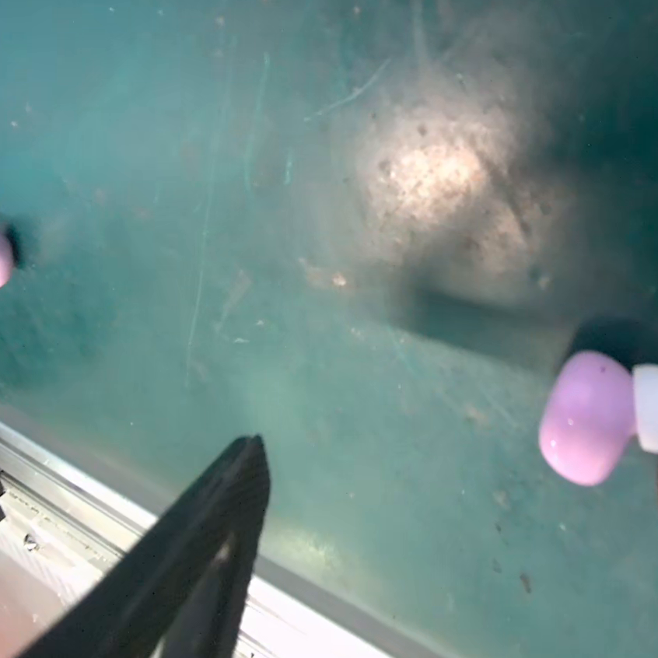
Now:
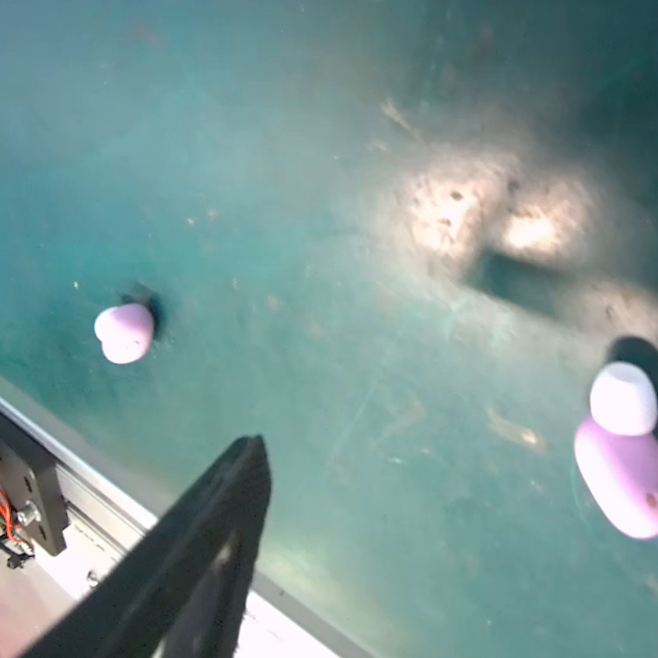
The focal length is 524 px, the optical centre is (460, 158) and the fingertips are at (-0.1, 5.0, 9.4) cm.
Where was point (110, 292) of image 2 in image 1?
out of view
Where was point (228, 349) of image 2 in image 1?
[80, 261]
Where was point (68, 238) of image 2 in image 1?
out of view
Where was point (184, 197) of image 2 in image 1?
[4, 101]
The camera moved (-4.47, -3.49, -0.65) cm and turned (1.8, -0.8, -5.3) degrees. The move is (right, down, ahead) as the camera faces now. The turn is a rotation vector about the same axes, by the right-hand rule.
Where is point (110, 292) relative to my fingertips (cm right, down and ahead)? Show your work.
Match in image 1: out of view, so can't triangulate
Depth by eye ≈ 20.3 cm
Right of the camera ≈ -13.6 cm
Down from the camera ≈ 4.9 cm
Offset = (right, down, depth) − fingertips = (-13.6, 4.9, 20.3) − (-0.1, 5.0, 9.4) = (-13.5, -0.1, 10.9) cm
Would closing now pinch that exact spot? no
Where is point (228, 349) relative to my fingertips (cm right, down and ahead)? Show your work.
Match in image 1: (80, 261)
Lens distortion: small
Without the rotation = (80, 261) rotated by (-1.8, 0.8, 5.3) degrees = (80, 242)
Shift in x = 80 − 228 = -148 px
Pixels from centre = 80 − 460 = -380 px
Depth = (focal length × move right − pixels from centre × move ahead) / shift = (524 × (-4.47) − (-380) × (-0.65)) / (-148) = (-2342.28 − 247) / (-148) = -2589.28 / (-148) = 17.5 cm
Right of the camera ≈ -7.8 cm
Down from the camera ≈ 6.0 cm
Offset = (right, down, depth) − fingertips = (-7.8, 6.0, 17.5) − (-0.1, 5.0, 9.4) = (-7.7, 1.0, 8.1) cm
Would closing now pinch that exact spot? no
